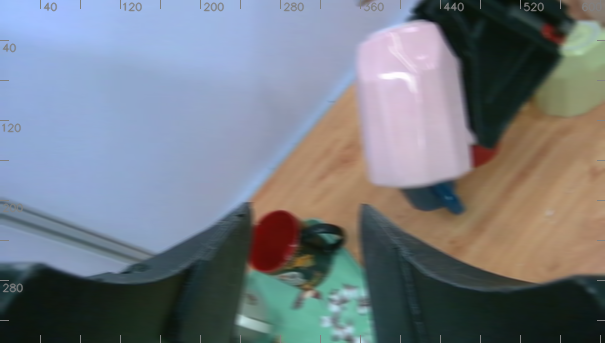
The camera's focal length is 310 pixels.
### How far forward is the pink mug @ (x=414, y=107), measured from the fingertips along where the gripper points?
0.090 metres

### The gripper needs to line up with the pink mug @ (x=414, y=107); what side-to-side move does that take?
0.075 metres right

